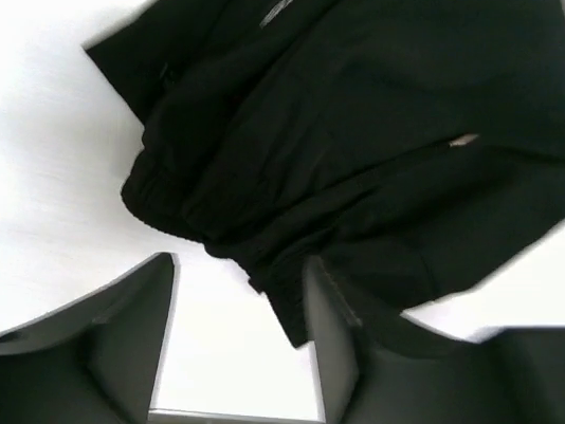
The z-distance from the camera to the spot at pixel <112, 210> is 26 centimeters.
distance from the spot at pixel <78, 259> to the spot at pixel <133, 278> is roughly 19 centimeters
Checking the spot at pixel <133, 278> against the spot at pixel <240, 90>, the farther from the camera turns out to be the spot at pixel <240, 90>.
